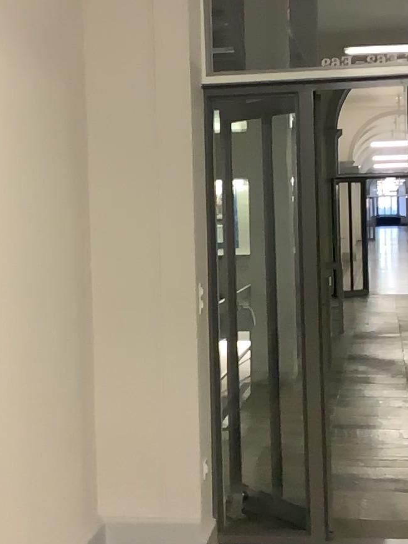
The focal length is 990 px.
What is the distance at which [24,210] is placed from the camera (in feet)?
11.7

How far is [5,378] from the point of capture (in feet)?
11.1

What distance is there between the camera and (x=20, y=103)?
3548 mm

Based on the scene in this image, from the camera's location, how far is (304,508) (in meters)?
4.75

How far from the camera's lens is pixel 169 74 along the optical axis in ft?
14.0

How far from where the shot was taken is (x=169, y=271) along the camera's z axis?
4.34 m

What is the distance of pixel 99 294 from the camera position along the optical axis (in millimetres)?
4452

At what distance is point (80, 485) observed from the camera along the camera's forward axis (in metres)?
4.39

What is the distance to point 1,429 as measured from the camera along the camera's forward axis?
3.35 m
